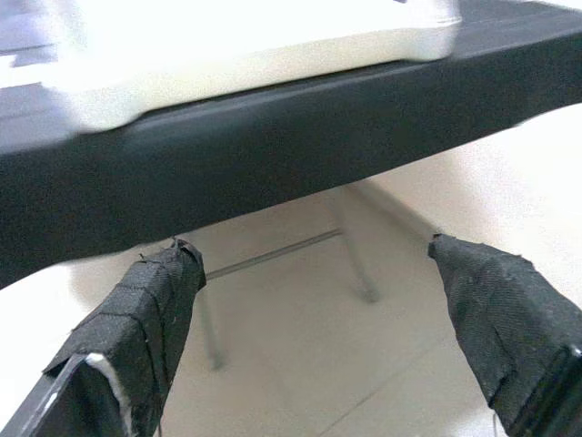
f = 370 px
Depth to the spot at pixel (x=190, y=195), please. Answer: I'd estimate 285 mm.
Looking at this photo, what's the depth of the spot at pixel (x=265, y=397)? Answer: 802 mm from the camera.
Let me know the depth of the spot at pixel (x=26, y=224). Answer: The spot at pixel (x=26, y=224) sits about 251 mm away.
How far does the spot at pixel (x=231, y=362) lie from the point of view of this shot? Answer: It's roughly 846 mm from the lens.
